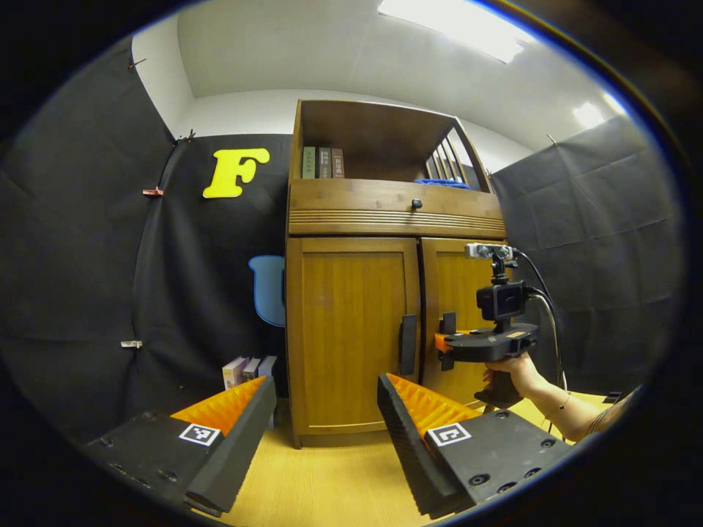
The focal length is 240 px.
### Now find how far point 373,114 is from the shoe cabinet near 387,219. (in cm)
approx 55.7 cm

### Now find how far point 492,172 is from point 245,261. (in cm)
approx 190.9 cm

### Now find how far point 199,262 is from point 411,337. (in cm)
approx 85.8 cm

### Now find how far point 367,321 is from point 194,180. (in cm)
approx 104.7 cm

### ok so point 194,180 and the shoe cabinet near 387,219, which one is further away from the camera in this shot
I think point 194,180.

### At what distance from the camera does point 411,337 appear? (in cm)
The camera is 46.1 cm from point 411,337.

